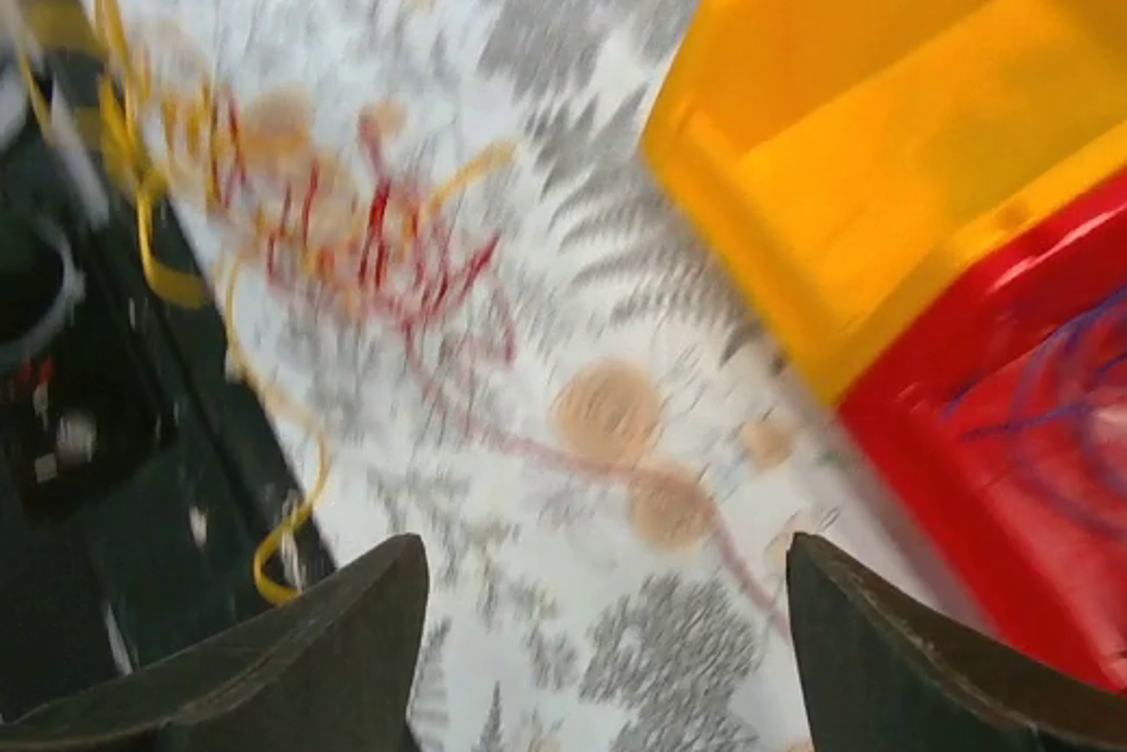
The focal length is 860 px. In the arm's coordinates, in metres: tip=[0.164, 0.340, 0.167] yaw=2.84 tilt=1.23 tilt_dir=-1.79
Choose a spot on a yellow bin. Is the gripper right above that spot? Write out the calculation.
Yellow bin: pixel (895, 88)
Going straight down, the gripper lands at: (704, 650)
Gap right in the image ≈ 0.081 m
Gap up in the image ≈ 0.203 m
Image right, in the arm's axes = (cos(yaw), sin(yaw)) = (cos(2.84), sin(2.84)) = (-0.955, 0.297)
Image up, in the arm's axes = (-sin(yaw), cos(yaw)) = (-0.297, -0.955)
Move = gap right × image right + gap up × image up = 0.081 × (-0.955, 0.297) + 0.203 × (-0.297, -0.955) = (-0.138, -0.170) m
Goal = tip + move = (0.164, 0.340) + (-0.138, -0.170) = (0.026, 0.170) m
Length of the move = √((-0.138)² + (-0.170)²) = 0.219 m
Lined up (within 0.02 m)? 0.219 ≥ 0.02, so no
